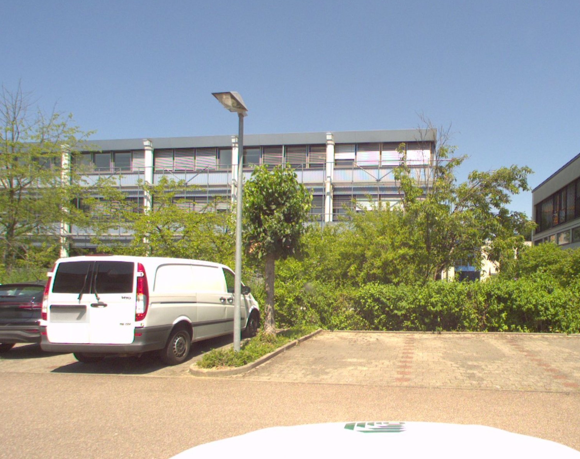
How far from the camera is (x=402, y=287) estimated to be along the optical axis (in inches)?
401

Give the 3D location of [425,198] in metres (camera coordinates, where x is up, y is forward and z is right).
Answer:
(0.93, 10.64, 4.02)

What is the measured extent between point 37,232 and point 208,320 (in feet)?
67.1

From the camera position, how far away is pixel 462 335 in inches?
344

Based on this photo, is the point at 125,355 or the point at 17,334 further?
the point at 17,334

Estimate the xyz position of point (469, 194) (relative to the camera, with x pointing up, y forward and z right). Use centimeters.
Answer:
(125, 1225, 622)

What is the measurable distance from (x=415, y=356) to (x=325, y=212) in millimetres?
16280

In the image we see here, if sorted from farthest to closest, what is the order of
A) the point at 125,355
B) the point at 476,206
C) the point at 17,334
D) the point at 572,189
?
the point at 572,189
the point at 476,206
the point at 17,334
the point at 125,355

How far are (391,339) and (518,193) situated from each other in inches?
279

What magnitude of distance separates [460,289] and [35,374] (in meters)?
8.99

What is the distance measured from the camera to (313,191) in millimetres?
8797

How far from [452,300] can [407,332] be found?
1.51 meters

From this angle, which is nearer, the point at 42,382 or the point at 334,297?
the point at 42,382

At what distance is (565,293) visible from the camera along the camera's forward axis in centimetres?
904

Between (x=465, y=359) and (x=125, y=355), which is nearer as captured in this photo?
(x=465, y=359)

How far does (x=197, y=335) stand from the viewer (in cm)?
758

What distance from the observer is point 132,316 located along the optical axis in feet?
20.7

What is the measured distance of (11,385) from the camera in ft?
20.0

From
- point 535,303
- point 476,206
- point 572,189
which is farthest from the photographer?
point 572,189

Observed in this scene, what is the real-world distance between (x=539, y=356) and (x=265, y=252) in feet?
19.2

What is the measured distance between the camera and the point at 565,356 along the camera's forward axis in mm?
5901

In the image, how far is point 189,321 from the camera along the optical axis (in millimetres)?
7338

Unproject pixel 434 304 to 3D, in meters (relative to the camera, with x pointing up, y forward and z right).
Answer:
(-1.97, 9.58, 3.97)
